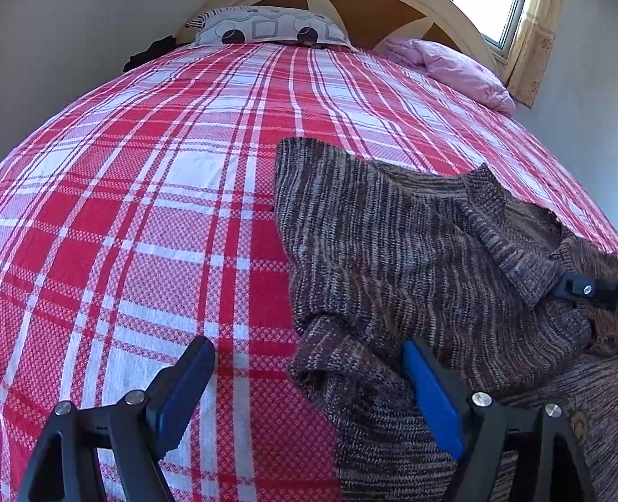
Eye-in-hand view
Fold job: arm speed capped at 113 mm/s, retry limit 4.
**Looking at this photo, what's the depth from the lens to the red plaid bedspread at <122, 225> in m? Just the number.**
0.137

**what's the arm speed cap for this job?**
113 mm/s

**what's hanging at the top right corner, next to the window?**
a curtain

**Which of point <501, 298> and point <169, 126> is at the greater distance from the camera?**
point <169, 126>

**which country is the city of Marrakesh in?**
Marrakesh is in Morocco.

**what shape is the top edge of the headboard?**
curved, like an arch

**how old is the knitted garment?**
can't tell from the photo

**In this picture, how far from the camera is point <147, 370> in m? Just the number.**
0.092

